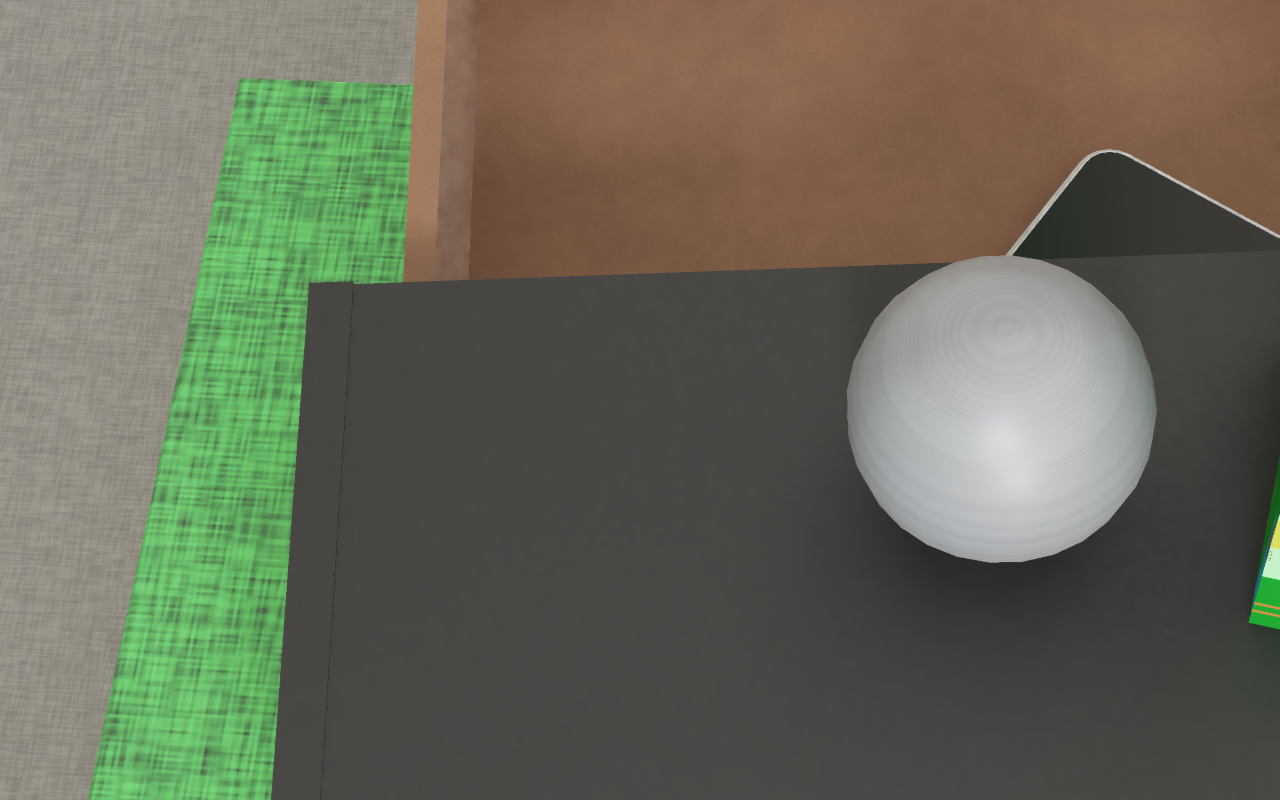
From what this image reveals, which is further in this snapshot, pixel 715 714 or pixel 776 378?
pixel 776 378

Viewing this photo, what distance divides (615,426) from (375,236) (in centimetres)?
49.2

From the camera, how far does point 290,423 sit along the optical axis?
107.3cm

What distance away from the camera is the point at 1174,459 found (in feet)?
2.047

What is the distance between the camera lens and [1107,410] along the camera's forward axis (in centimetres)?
56.8

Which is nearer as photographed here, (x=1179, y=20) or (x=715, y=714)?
(x=715, y=714)

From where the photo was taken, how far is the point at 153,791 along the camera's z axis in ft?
3.280

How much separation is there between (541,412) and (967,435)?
0.119 metres

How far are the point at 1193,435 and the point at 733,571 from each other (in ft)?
0.362

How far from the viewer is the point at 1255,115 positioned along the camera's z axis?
0.774 meters

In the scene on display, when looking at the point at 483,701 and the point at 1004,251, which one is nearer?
the point at 483,701

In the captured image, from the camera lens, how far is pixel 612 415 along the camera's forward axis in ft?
2.099

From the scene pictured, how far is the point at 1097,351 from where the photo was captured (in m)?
0.569

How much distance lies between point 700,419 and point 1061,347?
104 millimetres

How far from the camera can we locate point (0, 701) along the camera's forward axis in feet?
6.735

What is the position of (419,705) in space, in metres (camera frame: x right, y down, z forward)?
(-0.049, 0.068, 0.606)

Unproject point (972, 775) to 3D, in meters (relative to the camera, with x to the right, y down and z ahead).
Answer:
(0.072, 0.081, 0.589)
